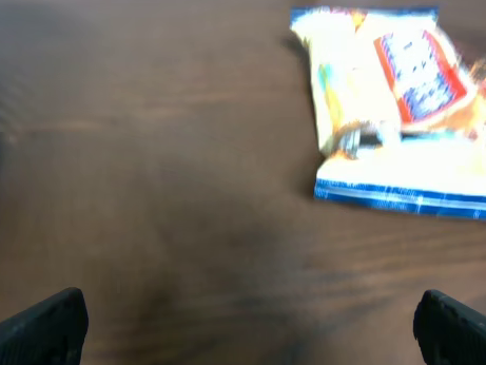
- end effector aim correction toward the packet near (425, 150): 10.0 centimetres to the right, 0.7 centimetres up
